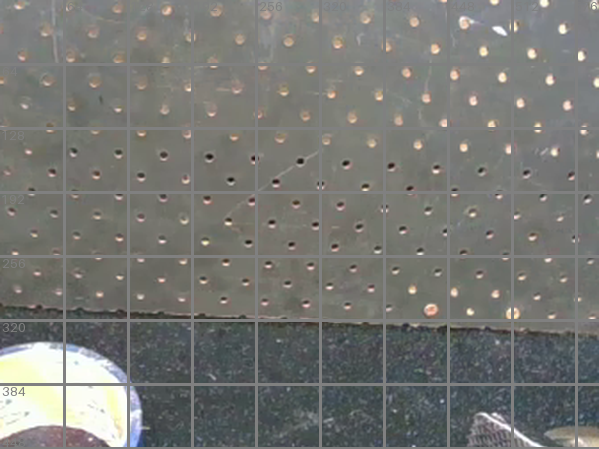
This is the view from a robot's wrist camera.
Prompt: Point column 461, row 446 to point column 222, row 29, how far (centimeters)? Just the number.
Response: 24.4

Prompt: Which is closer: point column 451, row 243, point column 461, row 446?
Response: point column 461, row 446

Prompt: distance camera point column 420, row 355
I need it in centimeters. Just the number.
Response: 36.0

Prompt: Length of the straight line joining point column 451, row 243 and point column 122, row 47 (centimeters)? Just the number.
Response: 22.0

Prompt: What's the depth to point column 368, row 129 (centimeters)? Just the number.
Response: 33.4

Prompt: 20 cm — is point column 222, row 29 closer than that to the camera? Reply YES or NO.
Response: NO

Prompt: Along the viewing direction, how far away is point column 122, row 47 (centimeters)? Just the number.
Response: 30.1

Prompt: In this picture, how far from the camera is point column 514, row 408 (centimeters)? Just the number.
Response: 33.3

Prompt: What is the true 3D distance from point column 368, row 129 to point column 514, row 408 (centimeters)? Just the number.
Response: 17.0

